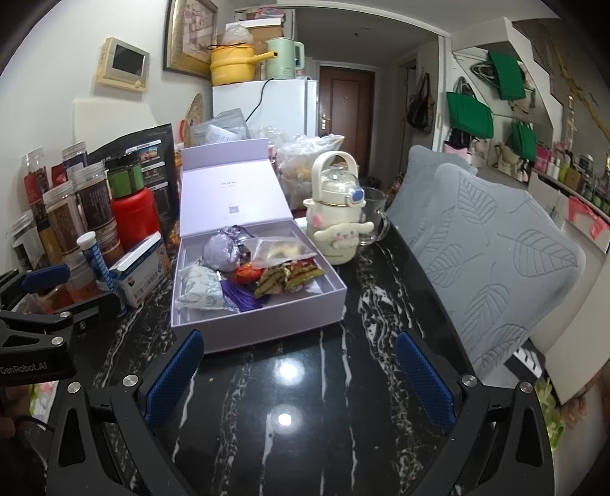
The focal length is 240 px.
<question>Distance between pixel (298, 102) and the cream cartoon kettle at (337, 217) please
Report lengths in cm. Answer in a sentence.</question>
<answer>distance from pixel (298, 102) to the cream cartoon kettle at (337, 217) is roughly 87 cm</answer>
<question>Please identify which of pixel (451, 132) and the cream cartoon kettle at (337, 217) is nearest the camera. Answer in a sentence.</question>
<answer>In this photo, of pixel (451, 132) and the cream cartoon kettle at (337, 217), the one closer to the camera is the cream cartoon kettle at (337, 217).</answer>
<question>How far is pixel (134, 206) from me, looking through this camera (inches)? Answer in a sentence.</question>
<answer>Seen from the camera, pixel (134, 206) lies at a depth of 13 in.</answer>
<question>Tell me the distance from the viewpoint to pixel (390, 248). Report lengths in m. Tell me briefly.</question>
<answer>The distance from the camera to pixel (390, 248) is 0.48 m.</answer>
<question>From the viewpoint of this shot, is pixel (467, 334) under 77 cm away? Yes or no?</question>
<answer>Yes.</answer>
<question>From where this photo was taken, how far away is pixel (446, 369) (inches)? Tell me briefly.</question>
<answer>The distance from the camera to pixel (446, 369) is 3 in.</answer>
